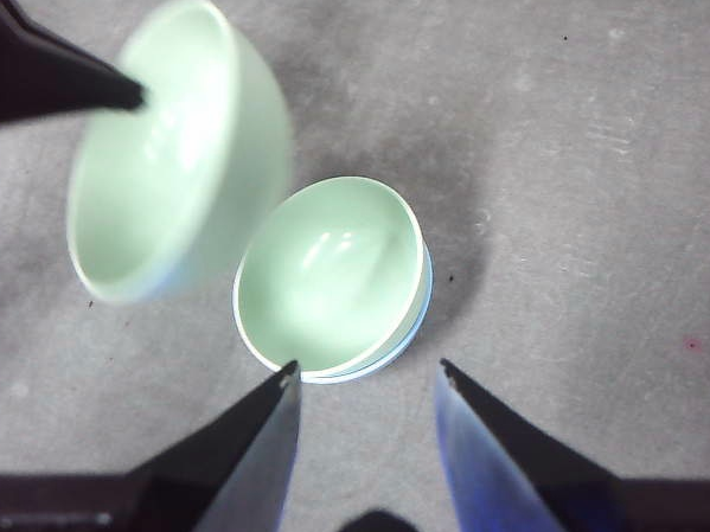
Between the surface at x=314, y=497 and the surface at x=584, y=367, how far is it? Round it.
Estimated: 0.19m.
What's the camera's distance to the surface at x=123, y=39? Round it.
0.58m.
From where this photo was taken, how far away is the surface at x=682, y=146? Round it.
0.39m, roughly.
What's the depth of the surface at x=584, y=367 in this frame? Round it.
That's 0.34m.
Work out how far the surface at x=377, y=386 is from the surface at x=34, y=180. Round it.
Estimated: 0.40m.
